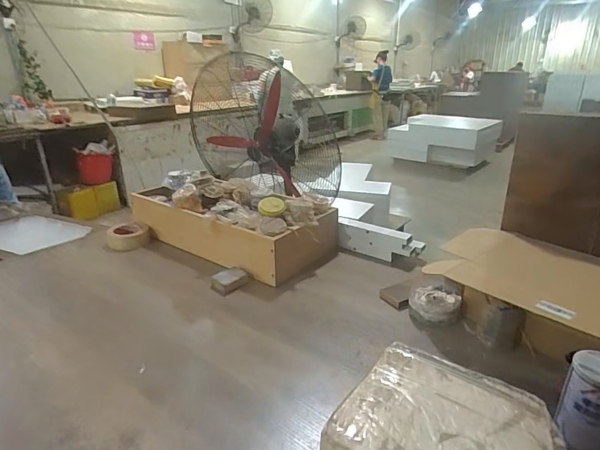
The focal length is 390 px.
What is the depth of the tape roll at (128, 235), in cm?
110.7
